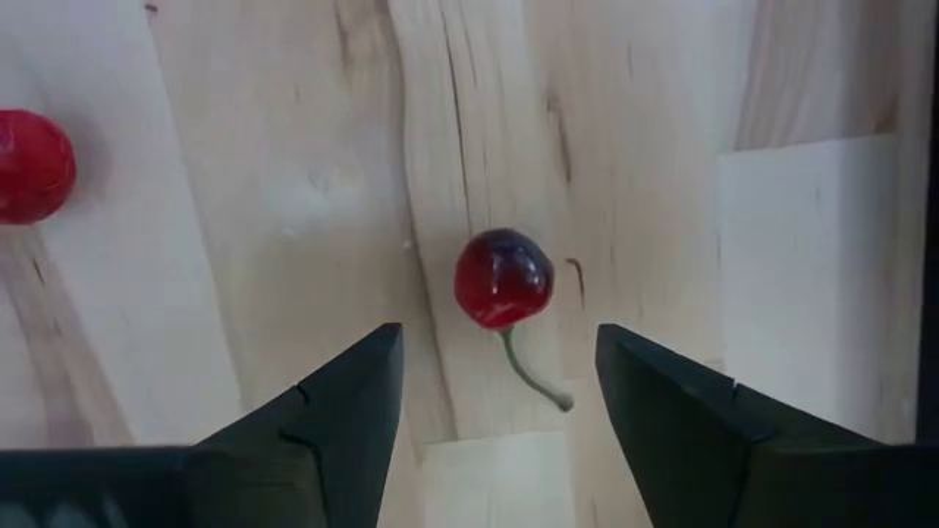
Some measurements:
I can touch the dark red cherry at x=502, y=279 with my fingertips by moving 0.003 metres left, 0.015 metres up and 0.003 metres forward.
